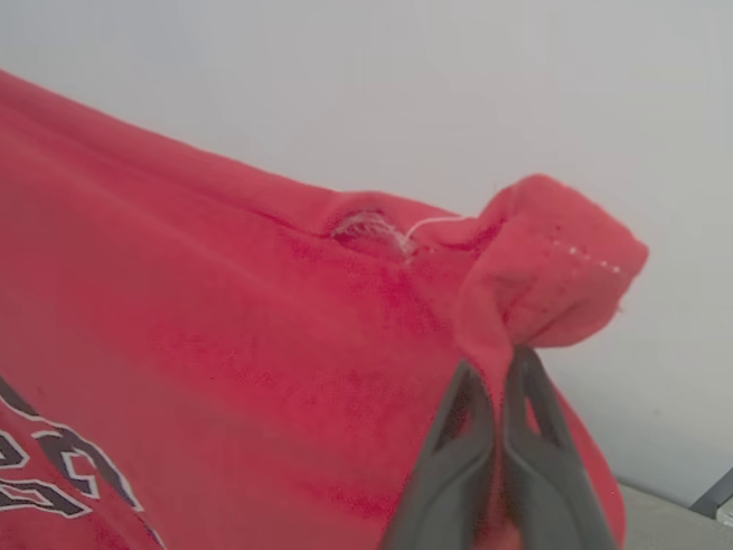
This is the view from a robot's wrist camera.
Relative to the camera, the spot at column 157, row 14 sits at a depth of forty-seven centimetres.
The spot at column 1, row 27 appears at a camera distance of fifty-five centimetres.
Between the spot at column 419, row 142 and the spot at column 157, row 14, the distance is twenty-three centimetres.
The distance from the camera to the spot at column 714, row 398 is forty-eight centimetres.
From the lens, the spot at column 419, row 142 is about forty-four centimetres away.
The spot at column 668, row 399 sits fifty centimetres from the camera.
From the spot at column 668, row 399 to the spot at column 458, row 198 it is thirty centimetres.
